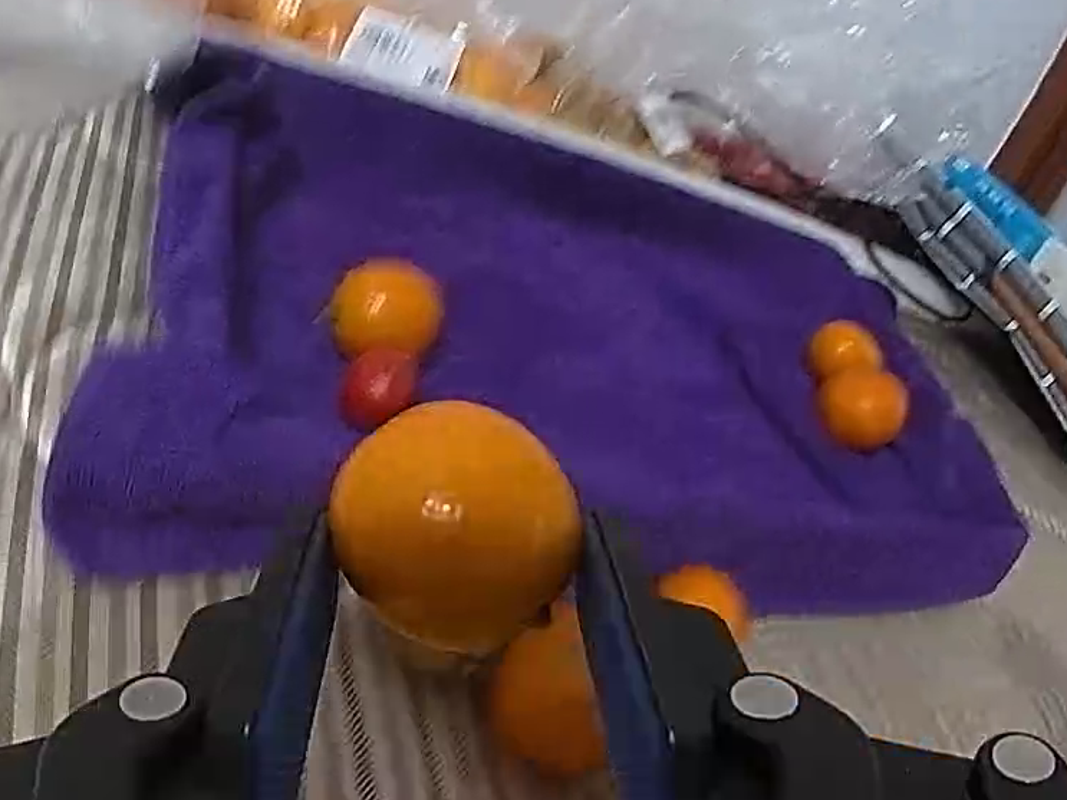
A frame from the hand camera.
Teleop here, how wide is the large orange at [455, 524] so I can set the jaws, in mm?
31 mm
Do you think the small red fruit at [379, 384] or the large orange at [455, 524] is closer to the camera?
the large orange
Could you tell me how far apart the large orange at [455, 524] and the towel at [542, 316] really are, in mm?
235 mm
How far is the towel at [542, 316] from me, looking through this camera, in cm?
33.5 cm
